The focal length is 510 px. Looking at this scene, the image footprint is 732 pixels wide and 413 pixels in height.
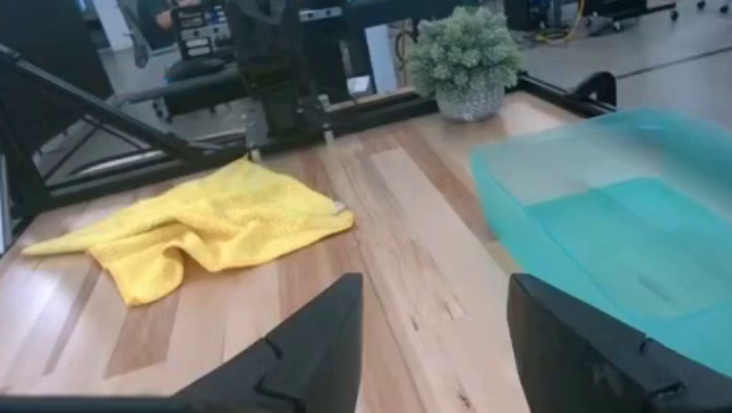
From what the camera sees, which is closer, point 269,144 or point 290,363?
point 290,363

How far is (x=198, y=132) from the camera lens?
96.6cm

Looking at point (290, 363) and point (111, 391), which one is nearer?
point (290, 363)

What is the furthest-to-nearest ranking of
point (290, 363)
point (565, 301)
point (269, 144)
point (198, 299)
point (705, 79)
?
point (705, 79), point (269, 144), point (198, 299), point (565, 301), point (290, 363)

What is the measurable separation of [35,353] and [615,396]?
19.04 inches

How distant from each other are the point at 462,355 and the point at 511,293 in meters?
0.242

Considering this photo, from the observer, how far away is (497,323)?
350mm

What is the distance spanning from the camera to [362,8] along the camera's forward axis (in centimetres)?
110.3

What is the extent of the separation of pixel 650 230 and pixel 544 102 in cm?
36.5

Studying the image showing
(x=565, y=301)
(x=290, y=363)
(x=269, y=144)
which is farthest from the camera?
(x=269, y=144)

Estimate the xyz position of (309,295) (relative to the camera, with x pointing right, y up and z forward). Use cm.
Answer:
(-4.6, -7.3, 42.4)

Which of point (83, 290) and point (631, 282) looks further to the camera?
point (83, 290)

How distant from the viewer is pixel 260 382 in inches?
2.40

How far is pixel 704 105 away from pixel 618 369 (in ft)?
11.492

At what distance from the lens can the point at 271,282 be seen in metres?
0.453

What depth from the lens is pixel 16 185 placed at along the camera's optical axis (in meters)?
0.704

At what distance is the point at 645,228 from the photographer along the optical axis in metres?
0.411

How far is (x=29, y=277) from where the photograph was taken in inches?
21.94

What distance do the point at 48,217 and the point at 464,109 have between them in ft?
1.918

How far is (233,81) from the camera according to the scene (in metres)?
1.038

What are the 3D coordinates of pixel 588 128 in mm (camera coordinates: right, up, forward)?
(204, 71, 459)

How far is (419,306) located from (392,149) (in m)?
0.334

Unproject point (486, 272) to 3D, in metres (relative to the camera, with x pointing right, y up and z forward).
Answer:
(0.095, -0.053, 0.403)
